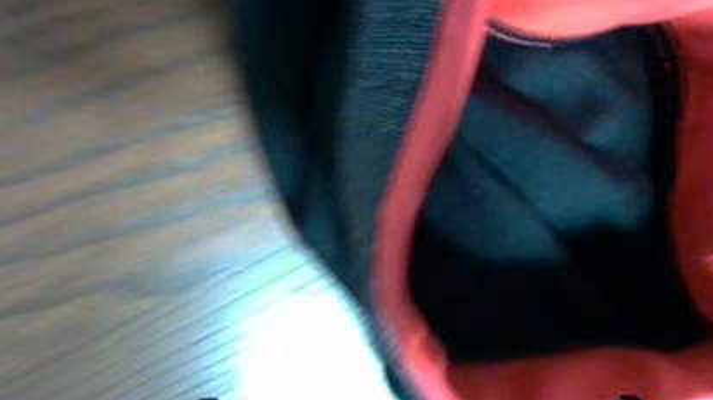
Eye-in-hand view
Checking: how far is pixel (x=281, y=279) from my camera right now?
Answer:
~7.4 in.
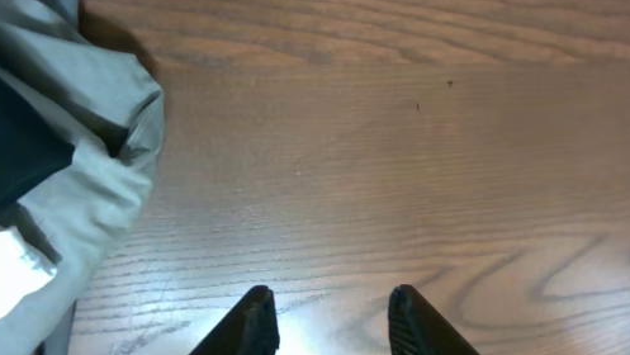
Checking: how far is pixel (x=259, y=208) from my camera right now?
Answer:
~12.3 in.
